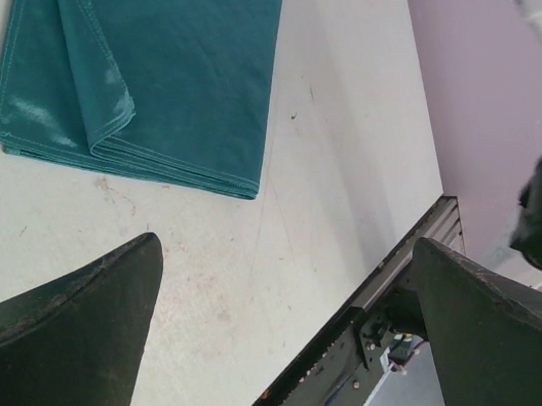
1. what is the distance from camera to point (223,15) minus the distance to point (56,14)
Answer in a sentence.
It's 0.110 metres farther away.
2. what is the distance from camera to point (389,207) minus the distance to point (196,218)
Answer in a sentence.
It's 0.266 metres farther away.
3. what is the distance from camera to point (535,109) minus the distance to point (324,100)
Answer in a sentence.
It's 0.153 metres farther away.
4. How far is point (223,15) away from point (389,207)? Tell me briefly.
About 0.385 metres.
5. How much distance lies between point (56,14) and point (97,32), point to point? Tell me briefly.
About 0.029 metres apart.
